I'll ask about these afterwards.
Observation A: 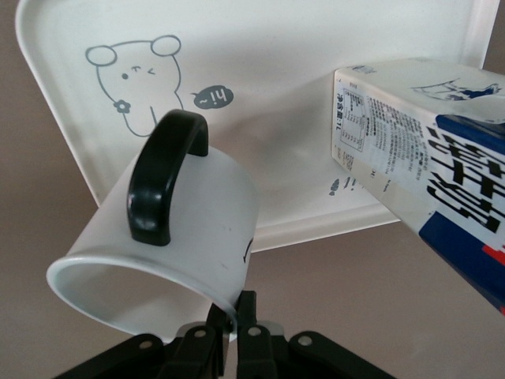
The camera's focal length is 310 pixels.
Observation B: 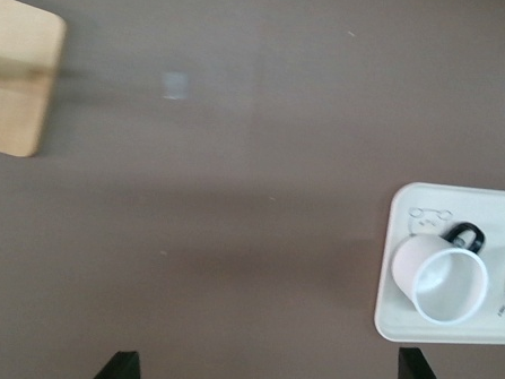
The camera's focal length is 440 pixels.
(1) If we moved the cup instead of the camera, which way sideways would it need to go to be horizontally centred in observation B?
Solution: Left
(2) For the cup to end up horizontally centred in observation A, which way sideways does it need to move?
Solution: Right
